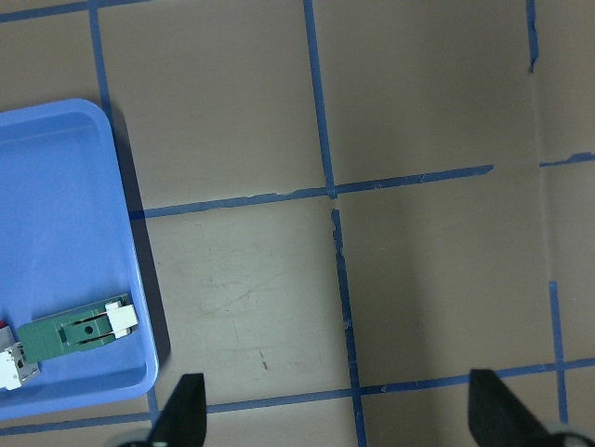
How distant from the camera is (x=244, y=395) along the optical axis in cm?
51.1

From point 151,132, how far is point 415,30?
316 mm

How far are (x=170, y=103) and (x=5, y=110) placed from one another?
0.19m

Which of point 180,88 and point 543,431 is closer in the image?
point 543,431

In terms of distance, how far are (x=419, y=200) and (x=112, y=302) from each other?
0.36 meters

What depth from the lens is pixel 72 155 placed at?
0.49m

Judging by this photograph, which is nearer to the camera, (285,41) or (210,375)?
(285,41)

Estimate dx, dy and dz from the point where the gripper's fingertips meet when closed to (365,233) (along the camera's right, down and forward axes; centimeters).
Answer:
(6.3, -4.8, 33.4)

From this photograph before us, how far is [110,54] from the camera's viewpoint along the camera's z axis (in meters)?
0.48

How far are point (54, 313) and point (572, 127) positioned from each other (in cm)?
63.0

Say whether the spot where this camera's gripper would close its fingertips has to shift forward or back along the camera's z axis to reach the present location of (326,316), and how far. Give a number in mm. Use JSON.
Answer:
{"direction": "forward", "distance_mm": 342}

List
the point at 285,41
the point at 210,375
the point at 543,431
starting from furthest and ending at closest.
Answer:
1. the point at 210,375
2. the point at 285,41
3. the point at 543,431

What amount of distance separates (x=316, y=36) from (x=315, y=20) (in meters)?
0.02

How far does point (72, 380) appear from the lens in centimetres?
50.7

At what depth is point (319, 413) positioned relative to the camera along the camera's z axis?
20.14 inches

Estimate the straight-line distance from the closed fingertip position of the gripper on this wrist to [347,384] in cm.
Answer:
37.4

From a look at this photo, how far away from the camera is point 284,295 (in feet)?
1.64

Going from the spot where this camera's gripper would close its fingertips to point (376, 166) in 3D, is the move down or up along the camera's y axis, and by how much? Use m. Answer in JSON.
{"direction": "up", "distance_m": 0.124}

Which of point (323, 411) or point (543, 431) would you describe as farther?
point (323, 411)

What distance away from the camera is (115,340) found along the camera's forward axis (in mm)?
503

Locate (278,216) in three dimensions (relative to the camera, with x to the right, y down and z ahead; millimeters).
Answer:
(-25, -10, 494)

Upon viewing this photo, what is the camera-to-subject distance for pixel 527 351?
504 mm

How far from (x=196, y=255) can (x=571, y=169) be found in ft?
1.44

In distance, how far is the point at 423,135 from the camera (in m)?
0.48

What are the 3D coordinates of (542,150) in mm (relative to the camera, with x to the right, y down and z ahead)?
(274, -84, 486)

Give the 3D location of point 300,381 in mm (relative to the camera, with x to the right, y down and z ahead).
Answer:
(1, 184, 509)

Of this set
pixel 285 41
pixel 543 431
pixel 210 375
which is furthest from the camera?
pixel 210 375
